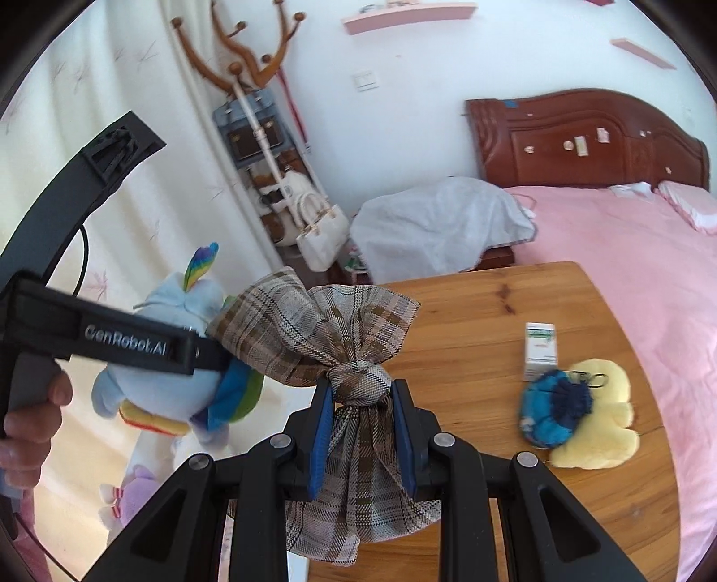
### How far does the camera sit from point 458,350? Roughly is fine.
320 mm

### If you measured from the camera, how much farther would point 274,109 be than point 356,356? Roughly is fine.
471 mm

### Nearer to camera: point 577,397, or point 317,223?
Point 577,397

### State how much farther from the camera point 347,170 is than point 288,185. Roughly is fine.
212 mm

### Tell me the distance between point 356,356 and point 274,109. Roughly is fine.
784 mm

